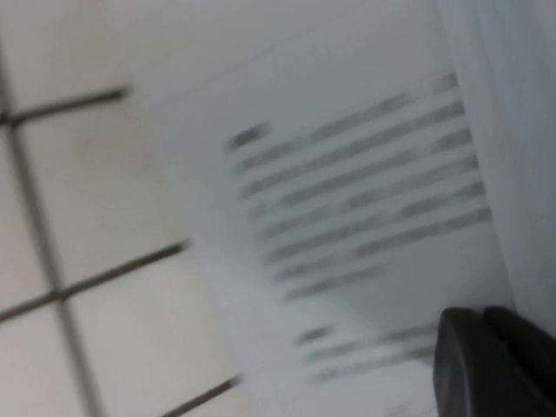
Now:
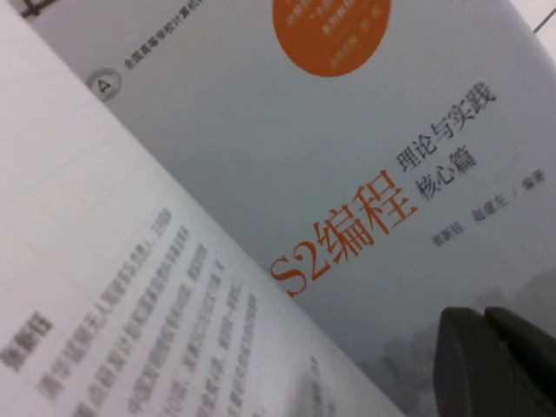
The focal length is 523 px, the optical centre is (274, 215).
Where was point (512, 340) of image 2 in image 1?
on the gripper
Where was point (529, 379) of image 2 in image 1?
on the gripper
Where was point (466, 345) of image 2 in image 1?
on the gripper
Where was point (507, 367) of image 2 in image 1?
on the gripper
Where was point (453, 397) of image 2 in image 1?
on the gripper
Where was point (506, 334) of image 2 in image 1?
on the gripper
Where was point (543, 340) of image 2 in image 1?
on the gripper
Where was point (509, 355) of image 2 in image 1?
on the gripper
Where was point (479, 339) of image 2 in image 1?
on the gripper
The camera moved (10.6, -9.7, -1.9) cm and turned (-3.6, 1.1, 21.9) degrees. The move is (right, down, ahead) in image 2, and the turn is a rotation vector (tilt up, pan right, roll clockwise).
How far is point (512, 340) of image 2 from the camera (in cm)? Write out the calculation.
Match in image 1: it moves with the camera, so can't triangulate
Depth ≈ 9.6 cm
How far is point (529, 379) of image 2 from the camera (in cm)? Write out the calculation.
Match in image 1: it moves with the camera, so can't triangulate
Depth ≈ 8.4 cm
